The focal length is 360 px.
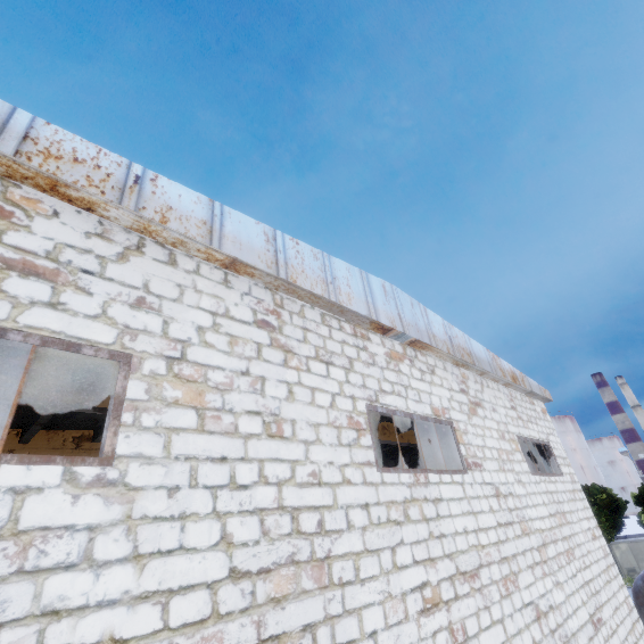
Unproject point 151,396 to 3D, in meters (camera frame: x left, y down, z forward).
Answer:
(1.64, 0.72, 3.62)

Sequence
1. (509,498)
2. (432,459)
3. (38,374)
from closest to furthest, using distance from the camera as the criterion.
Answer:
(38,374)
(509,498)
(432,459)

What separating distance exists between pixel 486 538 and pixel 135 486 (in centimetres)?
620

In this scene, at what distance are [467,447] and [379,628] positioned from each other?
4.27 m

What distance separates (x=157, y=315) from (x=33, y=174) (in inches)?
68.7

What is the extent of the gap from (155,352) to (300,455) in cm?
210

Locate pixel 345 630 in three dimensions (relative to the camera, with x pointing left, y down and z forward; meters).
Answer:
(-0.25, 3.25, 3.90)

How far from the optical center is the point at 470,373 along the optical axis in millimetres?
9643

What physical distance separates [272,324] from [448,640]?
4.81 m

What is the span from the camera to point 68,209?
3.89 m

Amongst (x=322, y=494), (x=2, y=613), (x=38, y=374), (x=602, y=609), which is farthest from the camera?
(x=602, y=609)

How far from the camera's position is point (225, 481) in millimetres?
3739

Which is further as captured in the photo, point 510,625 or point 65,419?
point 65,419

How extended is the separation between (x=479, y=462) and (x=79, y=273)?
784 cm

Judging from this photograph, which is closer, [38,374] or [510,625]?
[510,625]

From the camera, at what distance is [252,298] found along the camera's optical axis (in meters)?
5.19

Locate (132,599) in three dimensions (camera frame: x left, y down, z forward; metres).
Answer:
(1.42, 2.09, 2.84)

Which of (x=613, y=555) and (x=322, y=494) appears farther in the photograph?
(x=613, y=555)

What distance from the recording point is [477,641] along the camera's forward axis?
520 cm

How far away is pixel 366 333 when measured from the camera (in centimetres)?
690

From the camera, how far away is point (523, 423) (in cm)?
1081

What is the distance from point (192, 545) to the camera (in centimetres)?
328

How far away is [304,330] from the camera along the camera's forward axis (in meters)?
5.67
